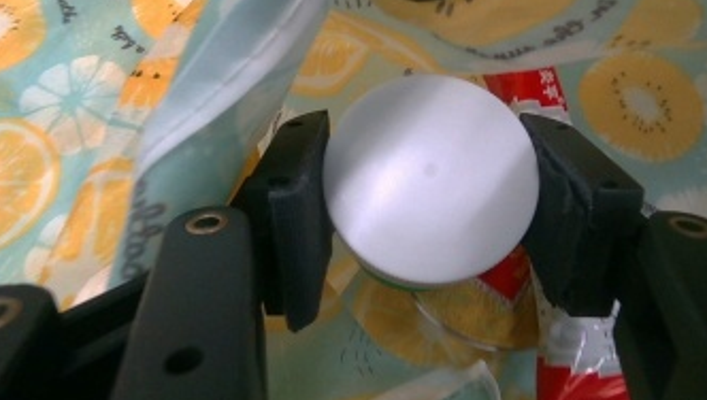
How far are the bag at <676, 98> and the white lid at <429, 179> from each other (centimetres)?
15.2
From where the camera is, is the white lid at <429, 179> the more distant one compared to the bag at <676, 98>? Return a boolean.
false
Find which of the surface at <650, 315> and the surface at <64, 158> lies farther from the camera.
surface at <64, 158>
Which lies at the greater depth: the surface at <426, 107> or the surface at <18, 111>?
surface at <18, 111>
camera to the surface at <397, 162> distance pls
In centimetres, please.
8.0
